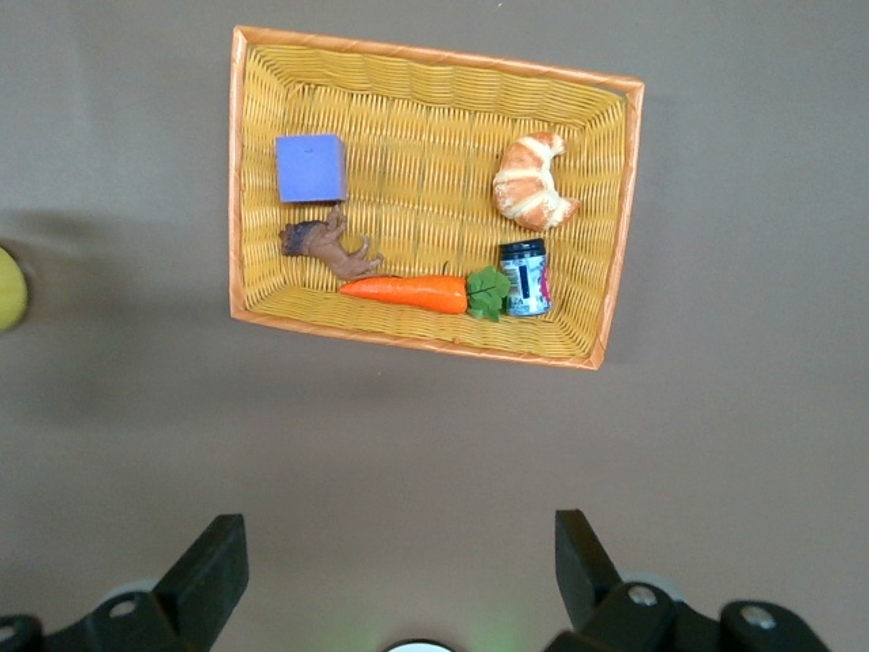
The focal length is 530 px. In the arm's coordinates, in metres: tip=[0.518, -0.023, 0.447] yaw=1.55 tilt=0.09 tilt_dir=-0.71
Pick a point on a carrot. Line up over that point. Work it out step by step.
Carrot: at (432, 292)
Going straight down, the gripper lands at: (446, 312)
Offset right in the picture ~ -0.014 m
Offset up in the picture ~ 0.022 m
Picture right, in the arm's axes = (cos(yaw), sin(yaw)) = (cos(1.55), sin(1.55)) = (0.021, 1.000)
Picture up, in the arm's axes = (-sin(yaw), cos(yaw)) = (-1.000, 0.021)
Move = offset right * picture right + offset up * picture up = -0.014 * (0.021, 1.000) + 0.022 * (-1.000, 0.021) = (-0.022, -0.014) m
Target = tip + move = (0.518, -0.023) + (-0.022, -0.014) = (0.496, -0.037) m
Distance to move = sqrt((-0.022)**2 + (-0.014)**2) = 0.026 m
Already lined up (within 0.02 m)? 0.026 >= 0.02, so no
